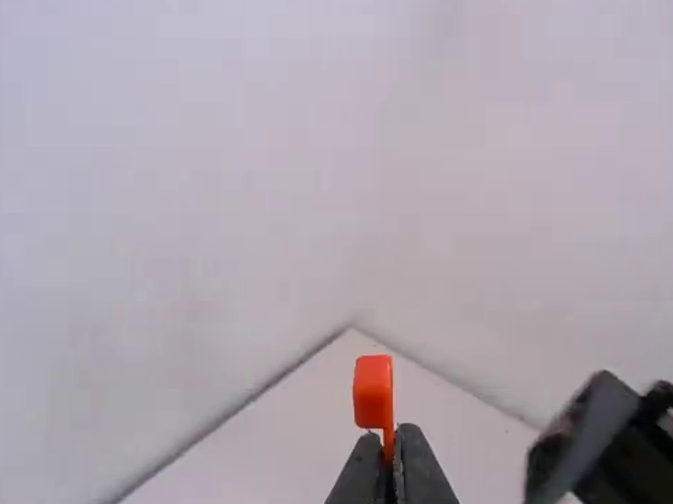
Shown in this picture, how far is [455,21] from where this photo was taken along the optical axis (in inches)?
35.19

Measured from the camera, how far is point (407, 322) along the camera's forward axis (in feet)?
3.503

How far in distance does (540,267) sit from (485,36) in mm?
403

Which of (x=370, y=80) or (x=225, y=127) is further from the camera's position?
(x=370, y=80)

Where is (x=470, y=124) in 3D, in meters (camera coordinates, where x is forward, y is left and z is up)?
(0.920, -0.234, 0.223)

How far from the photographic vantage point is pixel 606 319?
87.4 cm

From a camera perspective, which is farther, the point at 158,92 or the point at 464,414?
the point at 464,414

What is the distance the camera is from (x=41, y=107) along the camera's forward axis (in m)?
0.375

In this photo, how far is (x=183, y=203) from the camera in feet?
1.750

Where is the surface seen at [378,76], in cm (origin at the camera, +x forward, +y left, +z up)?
(77.6, -6.1, 25.4)

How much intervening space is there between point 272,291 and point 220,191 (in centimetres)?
23.1

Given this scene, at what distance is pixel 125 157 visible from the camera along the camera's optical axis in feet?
1.477

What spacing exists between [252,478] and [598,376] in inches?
22.87

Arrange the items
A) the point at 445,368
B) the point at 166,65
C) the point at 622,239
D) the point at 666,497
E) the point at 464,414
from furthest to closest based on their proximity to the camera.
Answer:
1. the point at 445,368
2. the point at 464,414
3. the point at 622,239
4. the point at 166,65
5. the point at 666,497

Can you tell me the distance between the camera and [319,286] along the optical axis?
90.8 cm

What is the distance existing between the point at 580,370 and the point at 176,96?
0.797 meters

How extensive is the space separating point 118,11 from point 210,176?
18.5 cm

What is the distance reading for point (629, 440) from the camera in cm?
23.0

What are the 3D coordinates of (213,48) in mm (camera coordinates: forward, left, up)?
(484, 107, 178)

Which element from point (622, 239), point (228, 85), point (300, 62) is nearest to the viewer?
point (228, 85)

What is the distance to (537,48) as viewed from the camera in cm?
84.2

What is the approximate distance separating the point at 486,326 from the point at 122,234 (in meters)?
0.704

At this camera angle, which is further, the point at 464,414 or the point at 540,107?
the point at 464,414
